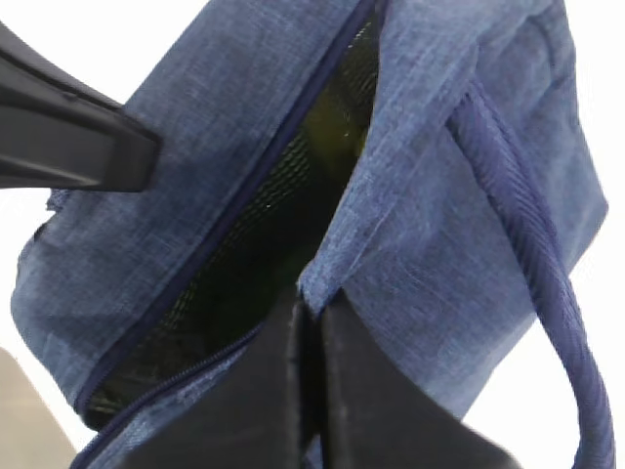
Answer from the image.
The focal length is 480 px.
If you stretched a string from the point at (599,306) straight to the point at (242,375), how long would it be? approx. 10.9 inches
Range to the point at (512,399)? approx. 11.2 inches
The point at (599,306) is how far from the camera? approx. 11.3 inches
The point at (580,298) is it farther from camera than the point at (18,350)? no
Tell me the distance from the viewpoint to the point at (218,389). approx. 2.9 inches
